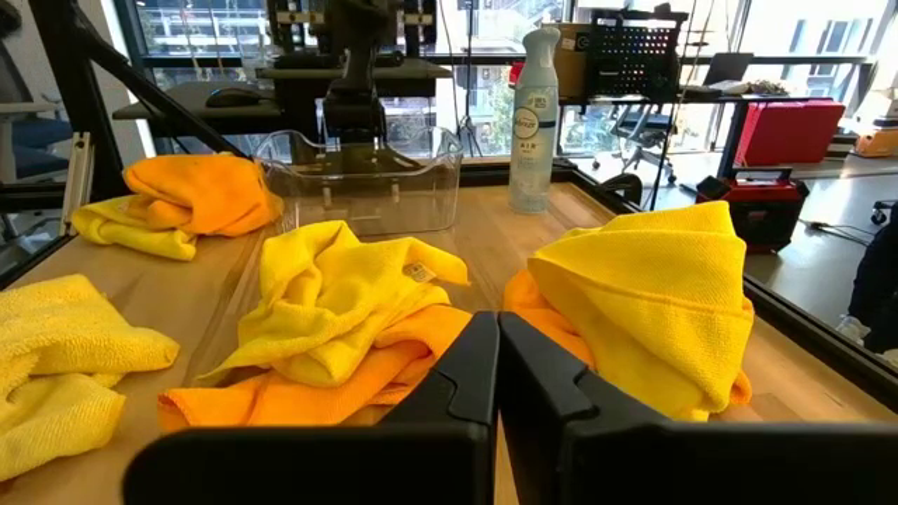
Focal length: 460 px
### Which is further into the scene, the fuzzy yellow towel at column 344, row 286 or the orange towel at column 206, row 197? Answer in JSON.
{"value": "orange towel"}

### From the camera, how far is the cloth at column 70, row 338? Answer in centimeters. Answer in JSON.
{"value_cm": 31.0}

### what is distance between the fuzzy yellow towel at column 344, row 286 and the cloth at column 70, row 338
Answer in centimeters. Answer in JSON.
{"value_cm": 18.7}

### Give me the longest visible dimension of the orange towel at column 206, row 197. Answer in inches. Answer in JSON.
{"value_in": 6.2}

